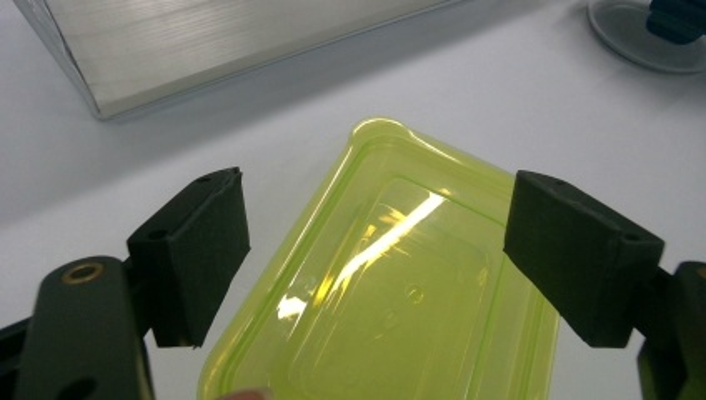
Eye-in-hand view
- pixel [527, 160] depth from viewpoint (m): 0.25
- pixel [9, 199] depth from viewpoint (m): 0.19
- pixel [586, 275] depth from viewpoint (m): 0.08
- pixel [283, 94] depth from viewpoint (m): 0.25
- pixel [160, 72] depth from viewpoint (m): 0.23
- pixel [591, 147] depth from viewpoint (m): 0.26
